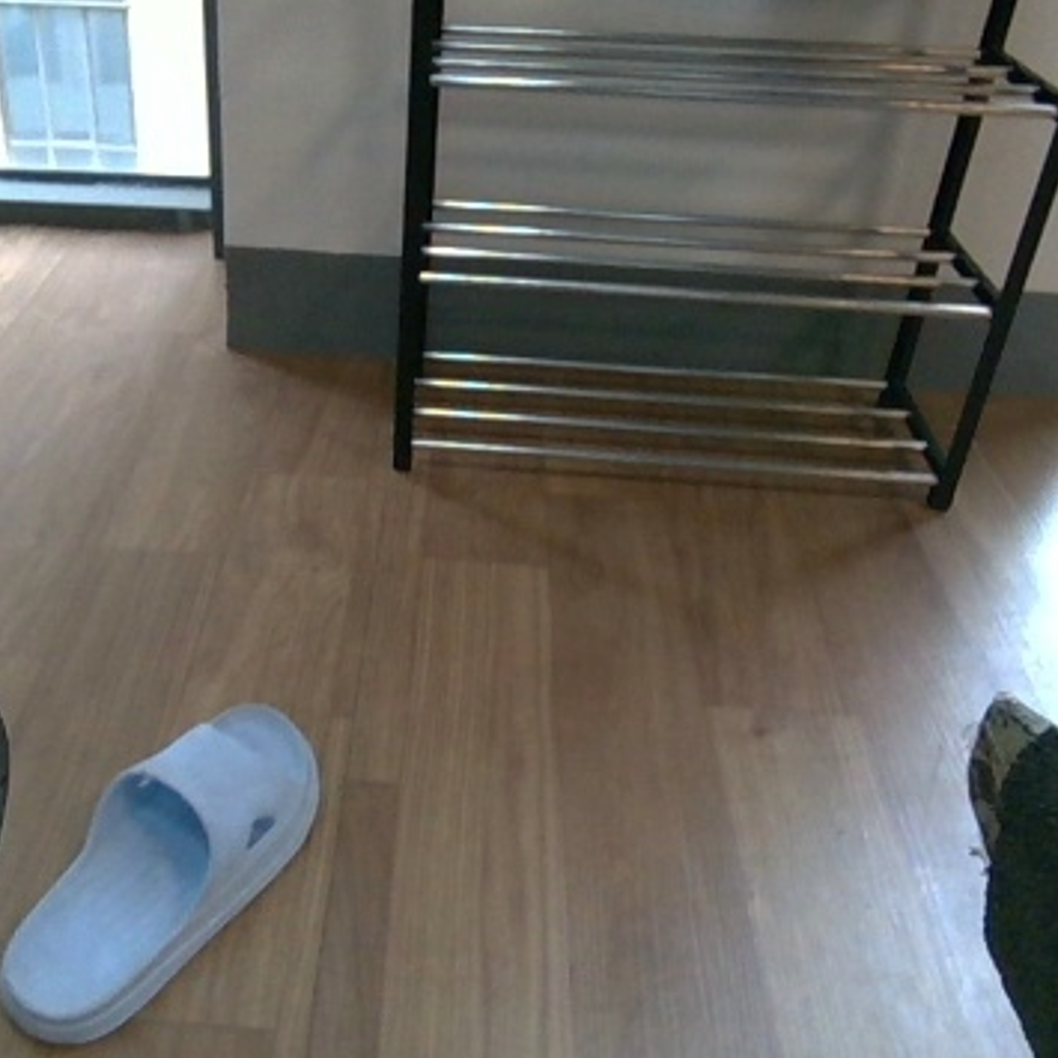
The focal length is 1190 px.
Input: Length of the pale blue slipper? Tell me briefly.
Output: Approximately 22.0 cm.
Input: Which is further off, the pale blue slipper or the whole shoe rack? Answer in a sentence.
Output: The whole shoe rack is farther.
